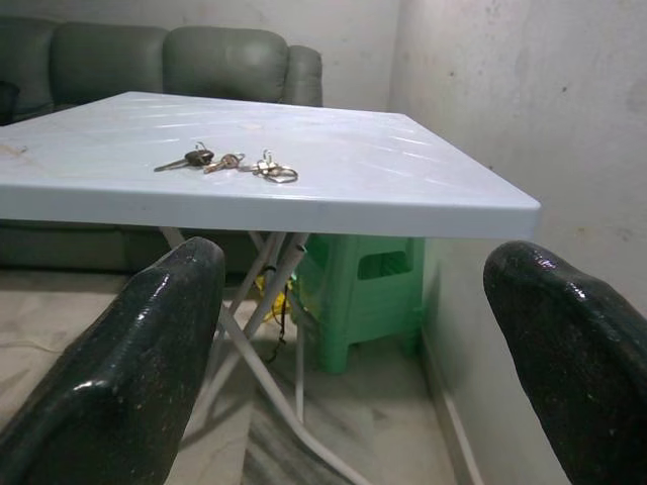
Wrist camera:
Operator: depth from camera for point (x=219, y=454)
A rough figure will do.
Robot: Approximately 914 mm.
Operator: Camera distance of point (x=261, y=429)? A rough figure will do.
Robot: Approximately 972 mm.
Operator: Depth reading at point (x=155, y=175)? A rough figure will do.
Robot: Approximately 467 mm.
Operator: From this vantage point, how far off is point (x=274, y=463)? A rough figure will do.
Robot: Approximately 901 mm.
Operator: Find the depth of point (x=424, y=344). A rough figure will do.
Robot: Approximately 1186 mm.
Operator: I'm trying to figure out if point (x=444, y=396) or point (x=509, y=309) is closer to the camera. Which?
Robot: Point (x=509, y=309).
